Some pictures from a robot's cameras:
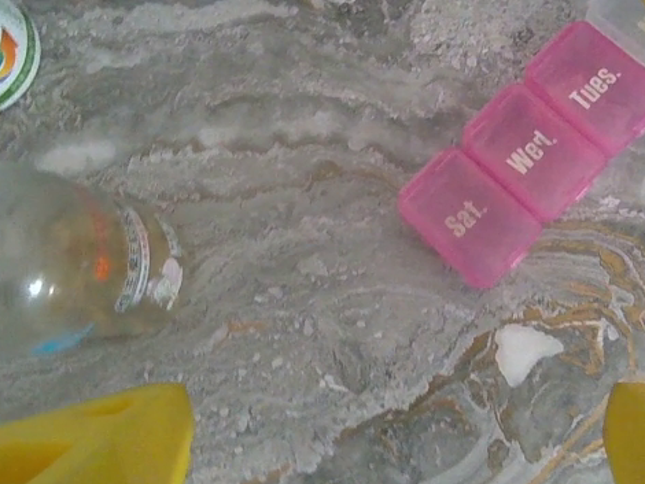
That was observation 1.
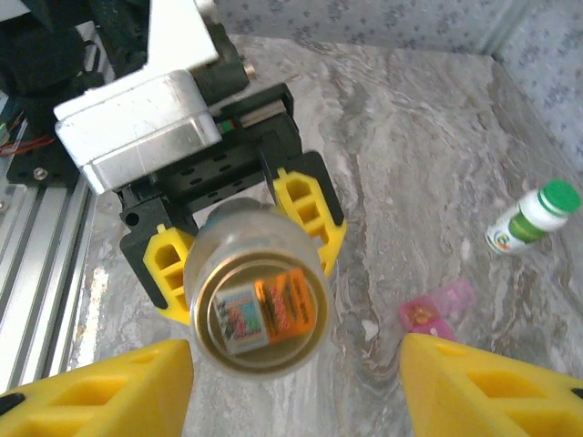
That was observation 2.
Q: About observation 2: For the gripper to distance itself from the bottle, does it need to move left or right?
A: Left.
